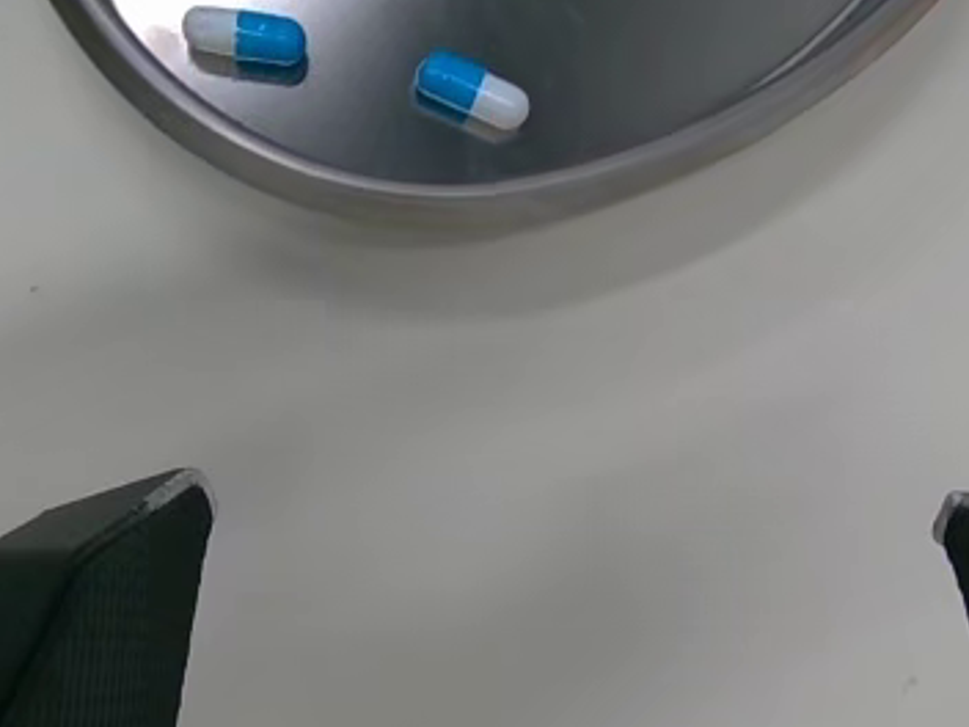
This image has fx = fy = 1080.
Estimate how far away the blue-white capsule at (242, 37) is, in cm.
17.9
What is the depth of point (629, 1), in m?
0.192
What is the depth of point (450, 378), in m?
0.176
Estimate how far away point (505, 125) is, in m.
0.185
